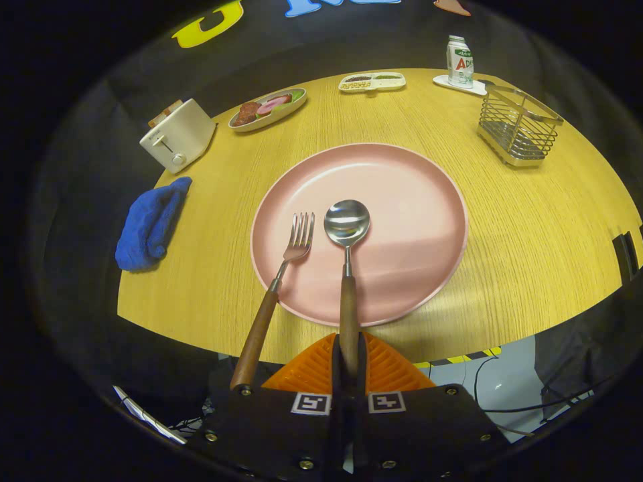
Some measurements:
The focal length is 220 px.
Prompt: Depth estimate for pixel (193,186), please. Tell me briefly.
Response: 39.7 cm.

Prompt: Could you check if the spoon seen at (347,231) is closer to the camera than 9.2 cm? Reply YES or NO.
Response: NO

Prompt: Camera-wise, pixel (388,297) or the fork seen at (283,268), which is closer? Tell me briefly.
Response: Pixel (388,297), I think.

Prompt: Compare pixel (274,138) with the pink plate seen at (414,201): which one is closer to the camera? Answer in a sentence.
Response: The pink plate seen at (414,201) is closest.

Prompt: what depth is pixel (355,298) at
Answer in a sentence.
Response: I'd estimate 16.0 cm.

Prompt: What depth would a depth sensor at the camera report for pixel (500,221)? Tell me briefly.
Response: Approximately 17.0 cm.

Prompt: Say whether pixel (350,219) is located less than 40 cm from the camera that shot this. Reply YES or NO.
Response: YES

